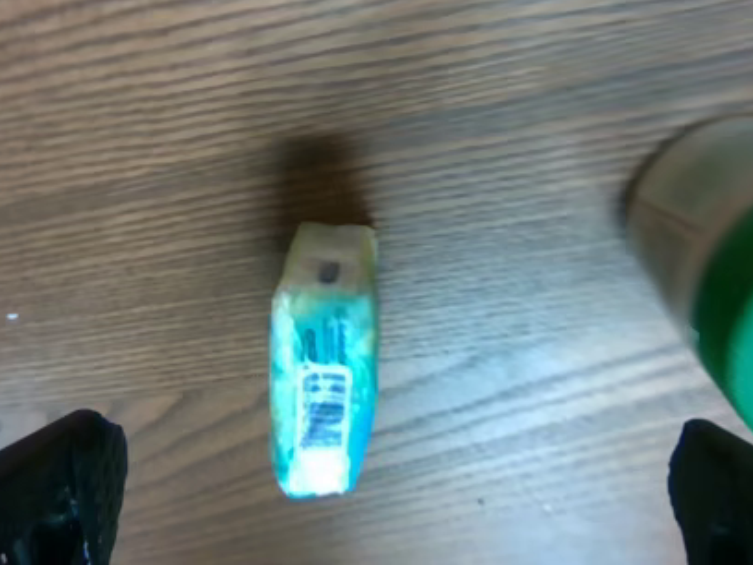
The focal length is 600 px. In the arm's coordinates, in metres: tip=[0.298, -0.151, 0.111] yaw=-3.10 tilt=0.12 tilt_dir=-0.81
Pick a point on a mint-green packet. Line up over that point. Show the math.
Mint-green packet: at (325, 296)
Going straight down, the gripper lands at: (418, 209)
Error right in the picture ≈ -0.022 m
Error up in the picture ≈ -0.010 m
Picture right, in the arm's axes = (cos(yaw), sin(yaw)) = (cos(-3.10), sin(-3.10)) = (-0.999, -0.042)
Picture up, in the arm's axes = (-sin(yaw), cos(yaw)) = (0.042, -0.999)
Move = error right × picture right + error up × picture up = -0.022 × (-0.999, -0.042) + (-0.010) × (0.042, -0.999) = (0.022, 0.011) m
Goal = tip + move = (0.298, -0.151) + (0.022, 0.011) = (0.320, -0.140) m
Distance to move = √(0.022² + 0.011²) = 0.025 m
Lined up already (within 0.02 m)? 0.025 ≥ 0.02, so no
